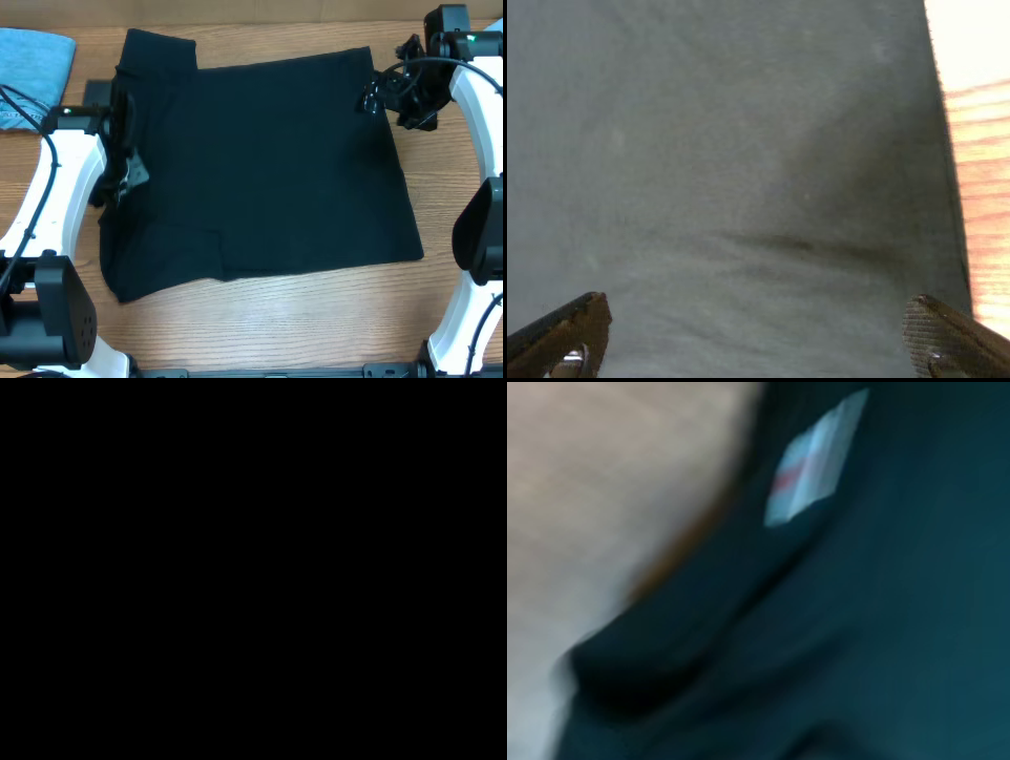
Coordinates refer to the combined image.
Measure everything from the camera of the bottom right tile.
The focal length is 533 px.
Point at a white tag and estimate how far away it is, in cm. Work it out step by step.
Position in the image: (816, 459)
Endpoints: (787, 447), (843, 467)
Size in pixels = √((843 − 787)² + (467 − 447)²) = 59 px
Actual size ≈ 1.8 cm
Distance = focal length × actual size / size in pixels = 533 × 1.8 / 59 = 16.3 cm
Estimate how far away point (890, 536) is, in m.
0.169
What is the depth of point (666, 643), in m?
0.187
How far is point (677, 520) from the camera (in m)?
0.176
